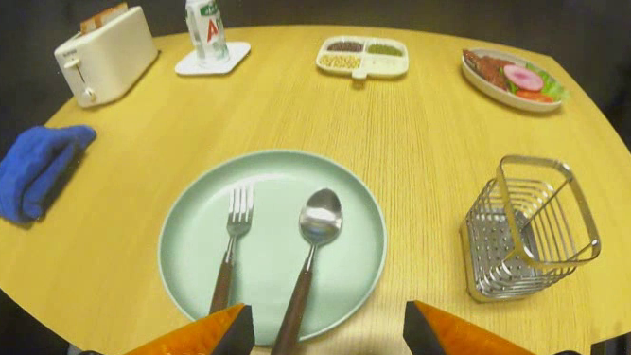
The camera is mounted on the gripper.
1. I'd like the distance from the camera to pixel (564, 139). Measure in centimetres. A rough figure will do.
35 centimetres
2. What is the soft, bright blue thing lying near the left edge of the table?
It looks like a folded cloth or towel.
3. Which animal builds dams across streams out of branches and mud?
The beaver
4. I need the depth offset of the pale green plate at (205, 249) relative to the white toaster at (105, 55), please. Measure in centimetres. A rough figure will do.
-15 centimetres
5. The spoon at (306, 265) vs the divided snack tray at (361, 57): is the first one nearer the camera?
yes
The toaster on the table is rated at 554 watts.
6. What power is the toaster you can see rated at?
554 watts
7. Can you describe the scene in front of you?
I'm looking at a light wooden table with a pale green plate in front of me, holding a fork and a spoon. Around it are a blue cloth, a white toaster with bread in it, a can on a white coaster, a divided tray of small foods, a dish of food and an empty metal basket. My gripper's fingers show at the bottom of the view.
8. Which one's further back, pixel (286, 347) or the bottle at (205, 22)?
the bottle at (205, 22)
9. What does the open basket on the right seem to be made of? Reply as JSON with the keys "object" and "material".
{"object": "basket", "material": "metal"}
